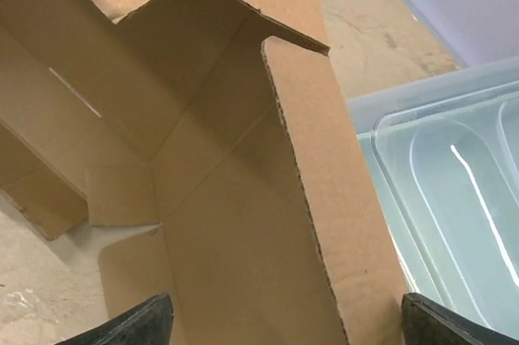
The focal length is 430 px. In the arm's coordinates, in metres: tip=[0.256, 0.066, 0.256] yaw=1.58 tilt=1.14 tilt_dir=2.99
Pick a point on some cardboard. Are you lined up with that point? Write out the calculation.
Cardboard: at (150, 88)
Going straight down, the gripper lands at: (201, 318)
Offset right in the image ~ -0.055 m
Offset up in the image ~ 0.163 m
Image right, in the arm's axes = (cos(yaw), sin(yaw)) = (cos(1.58), sin(1.58)) = (-0.009, 1.000)
Image up, in the arm's axes = (-sin(yaw), cos(yaw)) = (-1.000, -0.009)
Move = offset right * image right + offset up * image up = -0.055 * (-0.009, 1.000) + 0.163 * (-1.000, -0.009) = (-0.163, -0.056) m
Target = tip + move = (0.256, 0.066) + (-0.163, -0.056) = (0.093, 0.010) m
Length of the move = sqrt((-0.163)**2 + (-0.056)**2) = 0.172 m
Lined up (within 0.02 m)? 0.172 >= 0.02, so no
